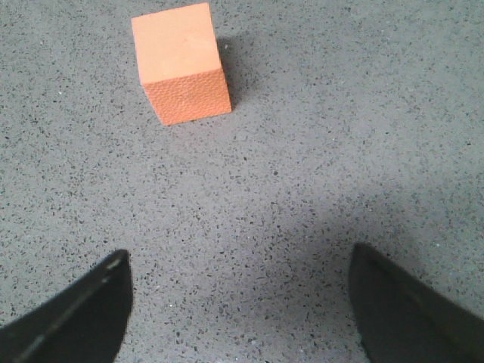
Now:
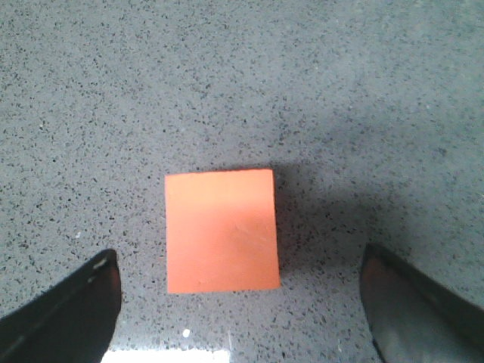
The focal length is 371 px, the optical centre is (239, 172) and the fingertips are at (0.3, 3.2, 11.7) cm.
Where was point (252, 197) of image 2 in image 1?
[195, 20]
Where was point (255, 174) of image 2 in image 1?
[196, 7]
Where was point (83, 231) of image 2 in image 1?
[80, 105]
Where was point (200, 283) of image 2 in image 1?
[163, 75]
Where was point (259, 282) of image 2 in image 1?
[205, 67]
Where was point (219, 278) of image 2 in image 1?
[176, 69]
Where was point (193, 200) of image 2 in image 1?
[153, 29]
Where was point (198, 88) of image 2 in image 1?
out of view
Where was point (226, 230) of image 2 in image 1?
[178, 41]
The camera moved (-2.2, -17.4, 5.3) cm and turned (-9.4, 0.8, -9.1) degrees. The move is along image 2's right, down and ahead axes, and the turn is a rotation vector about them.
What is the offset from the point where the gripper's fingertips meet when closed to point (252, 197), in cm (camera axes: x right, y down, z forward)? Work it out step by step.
Match in image 1: (195, 20)
Lens distortion: small
Without the rotation = (195, 20) rotated by (9.4, -0.8, 9.1) degrees = (218, -63)
Disparity in y = -63 - 197 = -260 px
Pixels from centre = -63 - 172 = -235 px
Depth = (focal length * move down - pixels from centre * move ahead) / disparity = (371 * (-17.4) - (-235) * 5.3) / (-260) = (-6455.4 - (-1245.5)) / (-260) = -5209.9 / (-260) = 20.0 cm
Right of the camera = (x - centre x) * depth / focal length = (252 - 239) * 20.0 / 371 = 0.7 cm
Down from the camera = (y - centre y) * depth / focal length = (197 - 172) * 20.0 / 371 = 1.3 cm
From the fingertips = (right, down, depth) - fingertips = (0.7, 1.3, 20.0) - (0.3, 3.2, 11.7) = (0.4, -1.9, 8.3) cm
Between the fingers? no
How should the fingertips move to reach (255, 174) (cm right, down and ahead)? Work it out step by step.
Match in image 1: (196, 7)
Lens distortion: small
Without the rotation = (196, 7) rotated by (9.4, -0.8, 9.1) degrees = (221, -78)
Disparity in y = -78 - 174 = -252 px
Pixels from centre = -78 - 172 = -250 px
Depth = (focal length * move down - pixels from centre * move ahead) / disparity = (371 * (-17.4) - (-250) * 5.3) / (-252) = (-6455.4 - (-1325)) / (-252) = -5130.4 / (-252) = 20.4 cm
Right of the camera = (x - centre x) * depth / focal length = (255 - 239) * 20.4 / 371 = 0.9 cm
Down from the camera = (y - centre y) * depth / focal length = (174 - 172) * 20.4 / 371 = 0.1 cm
From the fingertips = (right, down, depth) - fingertips = (0.9, 0.1, 20.4) - (0.3, 3.2, 11.7) = (0.6, -3.1, 8.7) cm
Between the fingers? no
